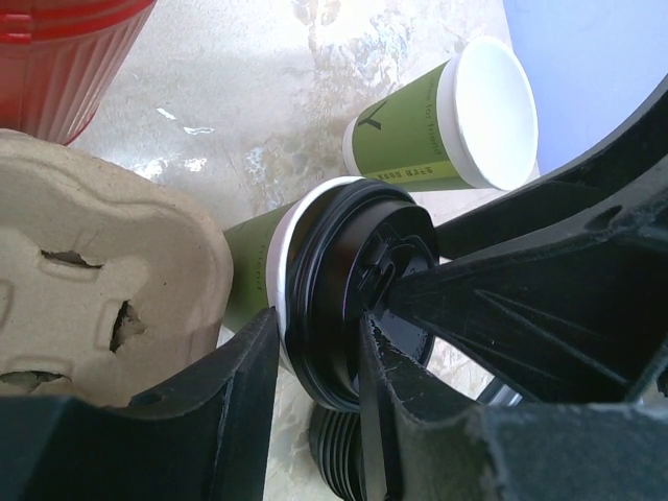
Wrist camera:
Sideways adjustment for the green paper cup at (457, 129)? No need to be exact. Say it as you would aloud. right by seven centimetres
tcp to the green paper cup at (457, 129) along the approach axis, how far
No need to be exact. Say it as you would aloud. eleven centimetres
